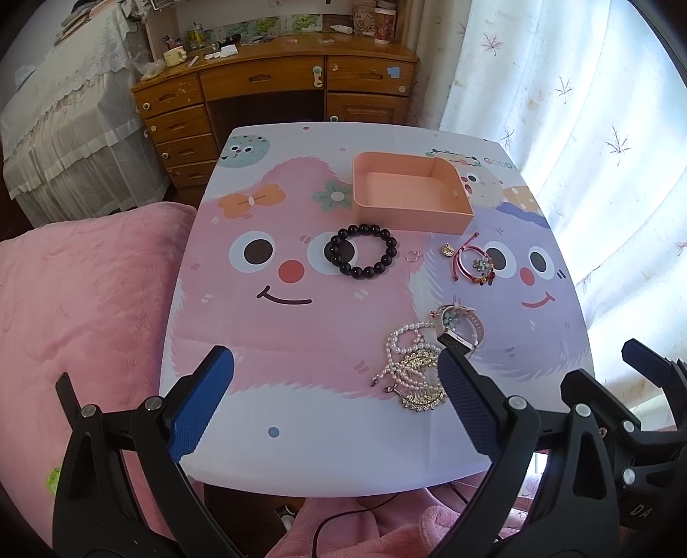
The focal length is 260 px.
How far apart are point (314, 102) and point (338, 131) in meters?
0.600

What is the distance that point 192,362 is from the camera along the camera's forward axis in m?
0.278

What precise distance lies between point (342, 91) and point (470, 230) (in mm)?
803

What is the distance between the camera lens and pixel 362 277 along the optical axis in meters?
0.341

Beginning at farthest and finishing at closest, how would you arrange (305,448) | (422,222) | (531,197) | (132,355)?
(531,197) > (132,355) > (422,222) > (305,448)

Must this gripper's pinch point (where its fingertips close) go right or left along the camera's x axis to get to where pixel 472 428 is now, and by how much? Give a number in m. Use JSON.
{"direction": "right", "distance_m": 0.049}

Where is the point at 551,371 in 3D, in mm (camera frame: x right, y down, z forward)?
(319, 153, 273)

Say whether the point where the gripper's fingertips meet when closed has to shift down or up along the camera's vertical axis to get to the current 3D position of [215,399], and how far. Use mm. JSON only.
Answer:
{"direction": "down", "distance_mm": 17}

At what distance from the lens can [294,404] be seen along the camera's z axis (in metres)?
0.264

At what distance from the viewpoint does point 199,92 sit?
77.9 cm

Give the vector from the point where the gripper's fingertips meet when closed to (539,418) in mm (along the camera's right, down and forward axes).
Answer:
(64, 12, -77)

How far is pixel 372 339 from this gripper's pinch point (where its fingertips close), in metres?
0.184

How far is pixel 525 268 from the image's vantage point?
1.171ft

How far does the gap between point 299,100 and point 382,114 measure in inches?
13.93

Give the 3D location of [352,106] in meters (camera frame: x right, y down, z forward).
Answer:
(0.062, -0.653, 0.915)

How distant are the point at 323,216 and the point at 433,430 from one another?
0.329 meters

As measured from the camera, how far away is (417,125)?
886 mm

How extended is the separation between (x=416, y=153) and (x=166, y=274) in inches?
24.13

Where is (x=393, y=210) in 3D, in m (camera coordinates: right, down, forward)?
(0.076, -0.078, 0.345)

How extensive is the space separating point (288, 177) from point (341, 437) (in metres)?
0.398

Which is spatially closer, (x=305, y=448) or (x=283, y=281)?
(x=305, y=448)

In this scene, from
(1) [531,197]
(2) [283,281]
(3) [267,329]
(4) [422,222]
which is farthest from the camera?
(1) [531,197]

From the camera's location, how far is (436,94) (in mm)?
679

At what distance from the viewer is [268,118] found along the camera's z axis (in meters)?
0.999

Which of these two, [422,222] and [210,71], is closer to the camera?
[422,222]

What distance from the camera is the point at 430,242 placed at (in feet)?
1.223
